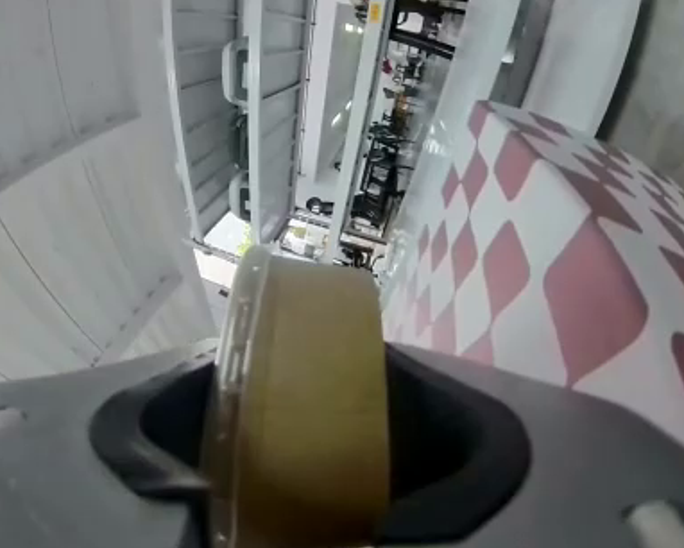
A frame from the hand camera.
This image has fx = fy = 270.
Query: distance from camera to pixel x=529, y=307?
A: 21.4 centimetres B: 46.4 centimetres C: 100.8 centimetres
Result: A: 21.4 centimetres
Query: How far apart, point to point, are pixel x=213, y=17 and pixel x=72, y=332?
A: 390.0 centimetres B: 271.1 centimetres
Result: B: 271.1 centimetres
Query: how much further is pixel x=72, y=332 than pixel x=213, y=17 from the cam
A: 88.5 centimetres B: 50.7 centimetres C: 16.6 centimetres D: 29.0 centimetres
Result: A: 88.5 centimetres
Query: I want to know how far pixel x=237, y=147 is from the camera.
A: 127.5 centimetres B: 85.9 centimetres C: 189.1 centimetres D: 57.9 centimetres
Result: A: 127.5 centimetres
Query: I want to know how far pixel x=108, y=20 is from the camera.
A: 92.7 centimetres B: 136.0 centimetres
Result: A: 92.7 centimetres
